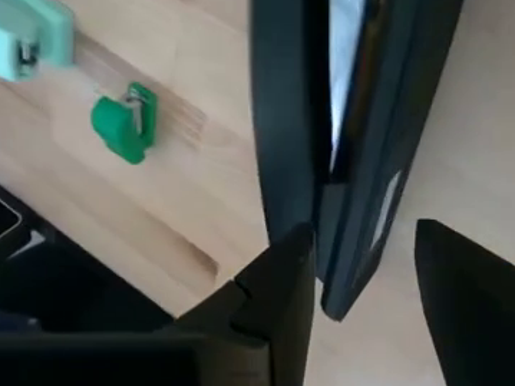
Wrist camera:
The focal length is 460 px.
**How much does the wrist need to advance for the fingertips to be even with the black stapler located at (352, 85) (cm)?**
about 3.1 cm

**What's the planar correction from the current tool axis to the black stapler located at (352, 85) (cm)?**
0.1 cm to the left, 2.9 cm up

